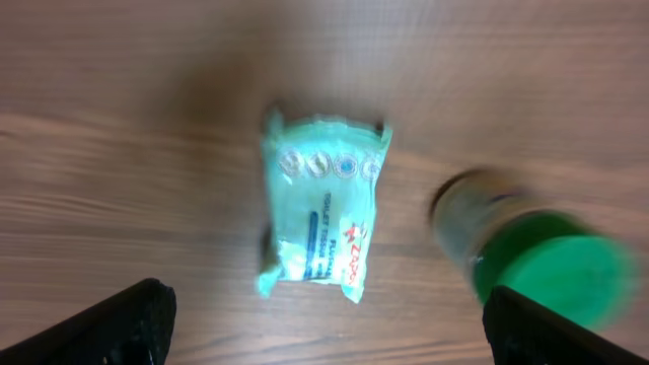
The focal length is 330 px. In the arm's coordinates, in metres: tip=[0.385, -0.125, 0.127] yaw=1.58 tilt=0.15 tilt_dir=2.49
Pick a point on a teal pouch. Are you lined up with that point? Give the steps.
Teal pouch: at (326, 152)
Where the gripper would land: (308, 185)
Gap right in the image: about 0.010 m
Gap up in the image: about 0.019 m
Image right, in the arm's axes = (cos(yaw), sin(yaw)) = (cos(1.58), sin(1.58)) = (-0.009, 1.000)
Image up, in the arm's axes = (-sin(yaw), cos(yaw)) = (-1.000, -0.009)
Move = gap right * image right + gap up * image up = 0.010 * (-0.009, 1.000) + 0.019 * (-1.000, -0.009) = (-0.019, 0.010) m
New position = tip + move = (0.385, -0.125) + (-0.019, 0.010) = (0.366, -0.115) m
Distance to move = sqrt((-0.019)^2 + 0.010^2) = 0.021 m
Lined up (within 0.02 m)? 0.021 >= 0.02, so no
